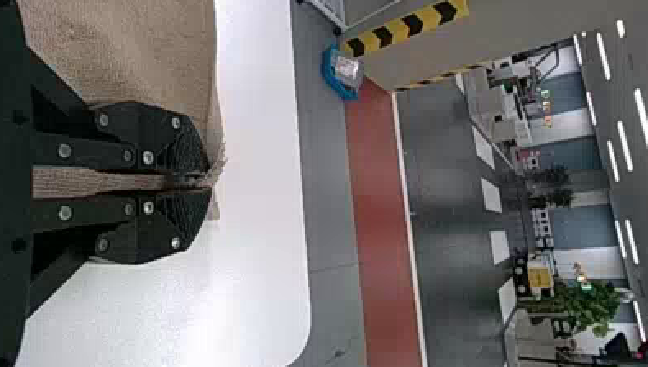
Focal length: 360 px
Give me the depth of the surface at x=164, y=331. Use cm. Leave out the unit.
23.3
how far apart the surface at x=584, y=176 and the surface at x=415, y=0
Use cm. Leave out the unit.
1231.5
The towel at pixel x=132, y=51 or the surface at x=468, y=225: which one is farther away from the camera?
surface at x=468, y=225
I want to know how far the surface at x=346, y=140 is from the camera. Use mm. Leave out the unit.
2205
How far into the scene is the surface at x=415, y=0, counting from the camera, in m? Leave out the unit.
1.998
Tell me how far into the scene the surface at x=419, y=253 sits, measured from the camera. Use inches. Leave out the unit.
116.7
